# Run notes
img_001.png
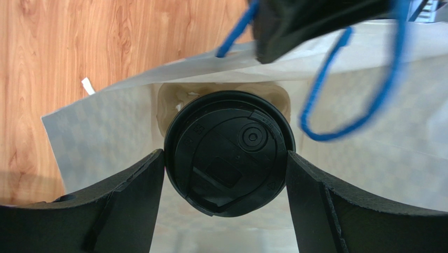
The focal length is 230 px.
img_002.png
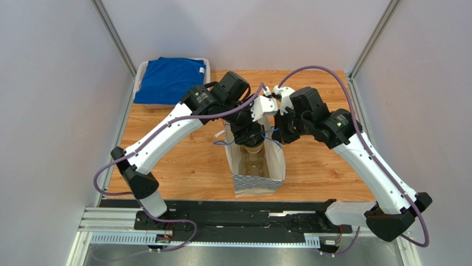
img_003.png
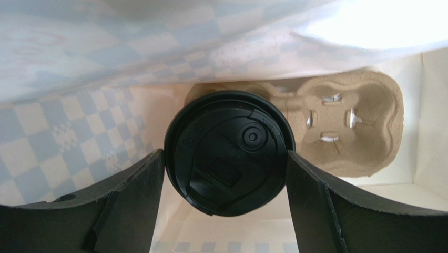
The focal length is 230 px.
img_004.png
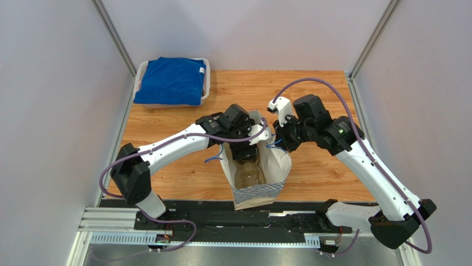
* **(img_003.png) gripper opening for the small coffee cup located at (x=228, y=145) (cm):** 7.5
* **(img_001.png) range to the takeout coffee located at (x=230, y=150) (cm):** 13.7
